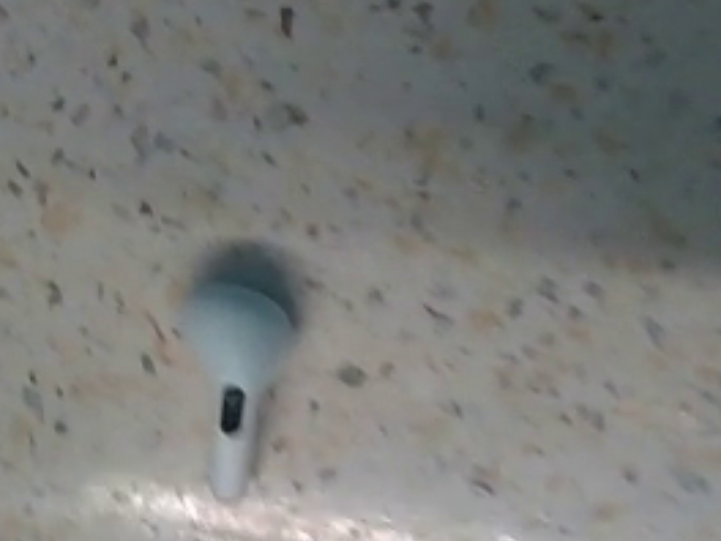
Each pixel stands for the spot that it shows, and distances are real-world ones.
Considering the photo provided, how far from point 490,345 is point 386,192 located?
0.082 ft

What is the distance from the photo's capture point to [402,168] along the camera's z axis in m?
0.145

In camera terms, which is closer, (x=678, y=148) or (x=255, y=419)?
(x=678, y=148)

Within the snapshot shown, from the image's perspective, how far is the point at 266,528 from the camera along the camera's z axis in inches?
6.35

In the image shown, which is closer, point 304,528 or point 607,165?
point 607,165

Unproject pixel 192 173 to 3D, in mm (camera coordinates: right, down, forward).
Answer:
(-23, -13, 151)

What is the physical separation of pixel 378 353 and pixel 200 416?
29 millimetres

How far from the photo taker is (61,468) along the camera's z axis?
0.167m

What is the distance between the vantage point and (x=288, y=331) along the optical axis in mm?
150

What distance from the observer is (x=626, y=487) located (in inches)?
5.81

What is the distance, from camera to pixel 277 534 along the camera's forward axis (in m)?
0.161

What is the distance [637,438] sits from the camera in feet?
0.478

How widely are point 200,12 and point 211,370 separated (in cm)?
4.9

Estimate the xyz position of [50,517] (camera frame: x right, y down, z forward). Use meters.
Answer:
(-0.050, 0.040, 0.169)

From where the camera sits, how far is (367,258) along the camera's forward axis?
5.84 inches

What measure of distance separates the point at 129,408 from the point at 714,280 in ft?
0.283

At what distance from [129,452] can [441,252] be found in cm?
5.8

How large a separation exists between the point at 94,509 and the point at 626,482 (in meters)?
0.083

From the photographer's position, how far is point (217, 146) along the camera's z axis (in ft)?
0.491

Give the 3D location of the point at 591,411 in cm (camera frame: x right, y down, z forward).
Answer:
(3.2, 1.9, 14.6)
